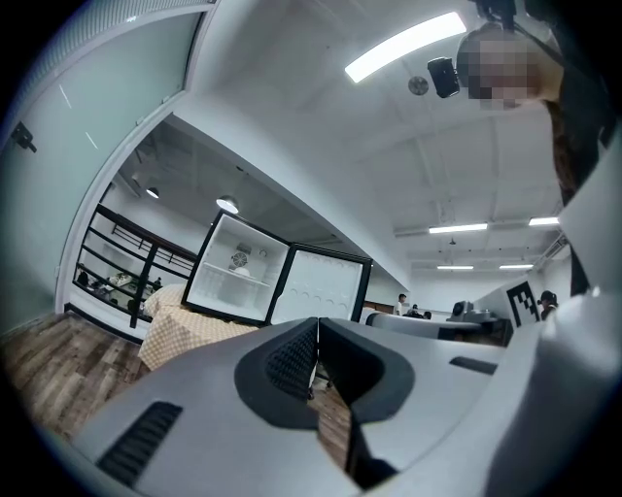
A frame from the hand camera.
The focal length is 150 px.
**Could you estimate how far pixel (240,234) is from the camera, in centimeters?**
about 78.4 centimeters

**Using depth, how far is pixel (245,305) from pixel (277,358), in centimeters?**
about 88.2 centimeters

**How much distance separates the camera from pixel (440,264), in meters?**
about 4.502 meters

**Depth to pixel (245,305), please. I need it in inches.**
about 31.7 inches

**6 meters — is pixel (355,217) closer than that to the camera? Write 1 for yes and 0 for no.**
1

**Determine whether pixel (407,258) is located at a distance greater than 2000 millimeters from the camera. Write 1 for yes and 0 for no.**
1

